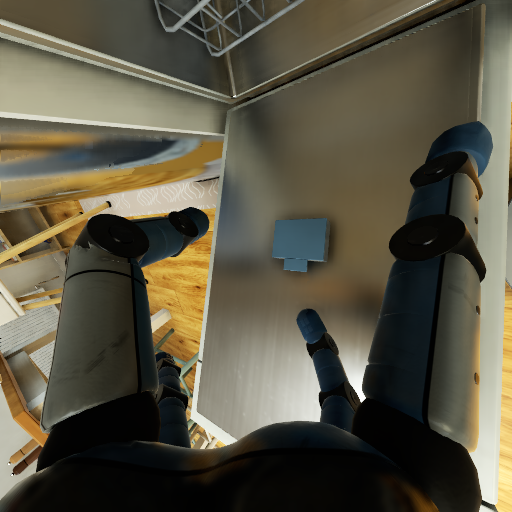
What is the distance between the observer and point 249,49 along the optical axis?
39.2cm

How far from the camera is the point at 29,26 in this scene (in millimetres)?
193

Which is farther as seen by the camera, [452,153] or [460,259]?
[452,153]

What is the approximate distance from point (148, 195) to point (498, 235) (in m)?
1.125

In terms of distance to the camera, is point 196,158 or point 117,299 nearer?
point 117,299

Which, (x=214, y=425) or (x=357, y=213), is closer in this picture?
(x=357, y=213)

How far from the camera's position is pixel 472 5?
24.7cm

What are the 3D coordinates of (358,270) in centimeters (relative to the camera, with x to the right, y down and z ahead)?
(14.1, 2.0, 27.0)

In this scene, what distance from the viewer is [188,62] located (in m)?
0.345

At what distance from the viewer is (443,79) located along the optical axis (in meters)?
0.242

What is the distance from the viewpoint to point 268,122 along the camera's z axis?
37.7cm

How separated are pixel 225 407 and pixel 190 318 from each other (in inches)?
39.03

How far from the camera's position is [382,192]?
265mm

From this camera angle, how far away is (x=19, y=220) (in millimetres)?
1892

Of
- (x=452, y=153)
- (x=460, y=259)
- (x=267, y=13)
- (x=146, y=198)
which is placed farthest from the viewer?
(x=146, y=198)

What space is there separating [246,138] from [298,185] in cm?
16.8

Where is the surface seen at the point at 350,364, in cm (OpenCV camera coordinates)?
(12.7, 14.5, 26.4)

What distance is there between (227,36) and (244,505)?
0.612 m

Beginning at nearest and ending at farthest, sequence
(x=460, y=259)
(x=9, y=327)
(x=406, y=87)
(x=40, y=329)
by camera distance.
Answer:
1. (x=460, y=259)
2. (x=406, y=87)
3. (x=9, y=327)
4. (x=40, y=329)

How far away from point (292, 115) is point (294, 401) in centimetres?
47.3

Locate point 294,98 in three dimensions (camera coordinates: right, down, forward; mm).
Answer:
(69, -281, 352)

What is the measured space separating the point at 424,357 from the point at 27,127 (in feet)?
1.416

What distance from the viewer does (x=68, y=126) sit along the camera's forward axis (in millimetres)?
284
